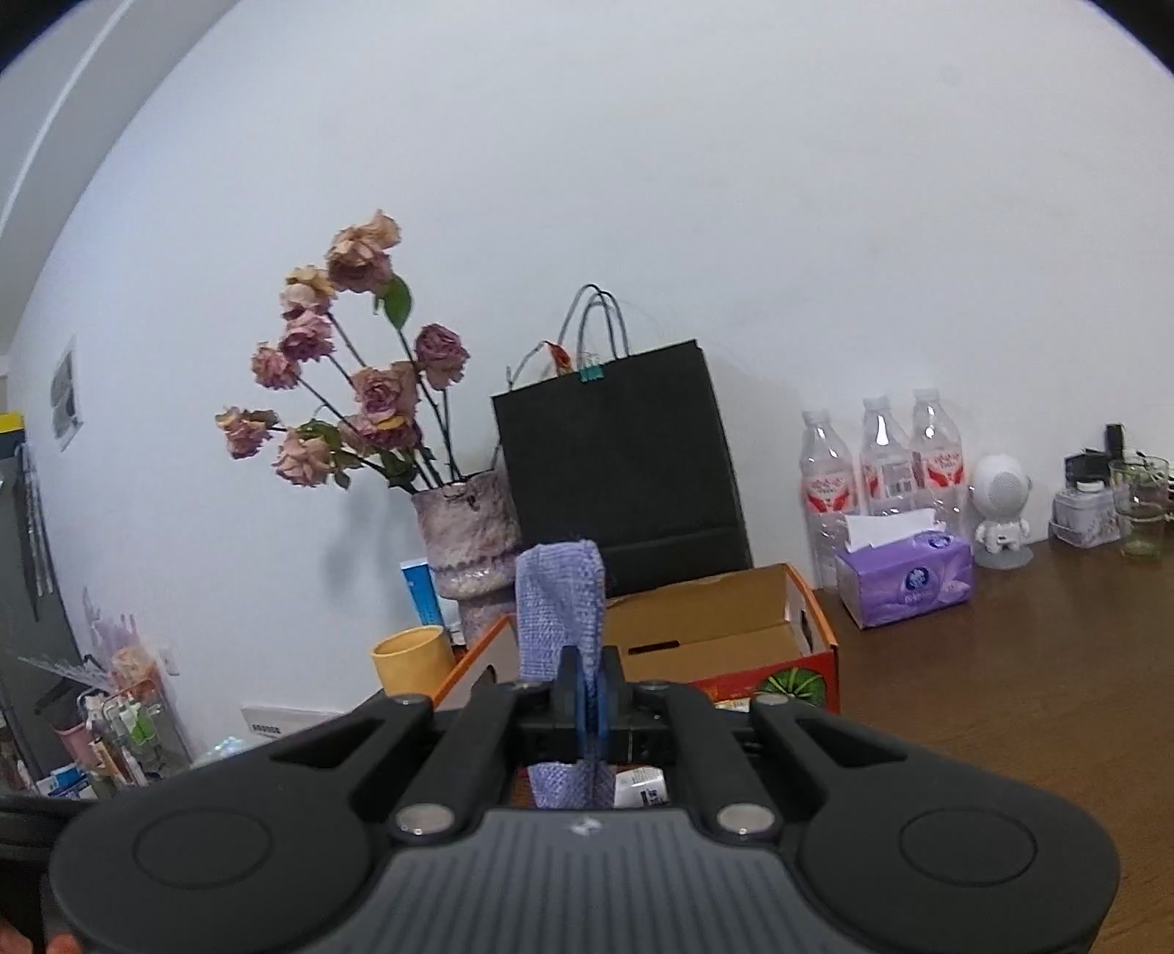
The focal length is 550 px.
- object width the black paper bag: 249 millimeters
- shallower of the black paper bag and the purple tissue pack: the purple tissue pack
